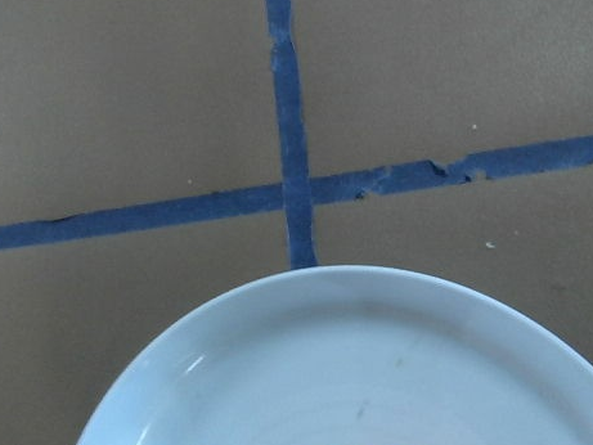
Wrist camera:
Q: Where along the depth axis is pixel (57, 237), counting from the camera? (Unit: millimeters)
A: Pixel (57, 237) sits about 232 millimeters away.
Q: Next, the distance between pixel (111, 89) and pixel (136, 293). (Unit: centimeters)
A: Around 8.3 centimeters, point to point.
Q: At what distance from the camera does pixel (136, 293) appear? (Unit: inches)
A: 8.6 inches from the camera.
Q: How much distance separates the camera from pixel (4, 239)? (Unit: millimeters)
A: About 238 millimeters.
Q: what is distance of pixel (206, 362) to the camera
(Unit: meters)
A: Looks like 0.199 meters.
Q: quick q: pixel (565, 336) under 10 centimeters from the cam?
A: No.
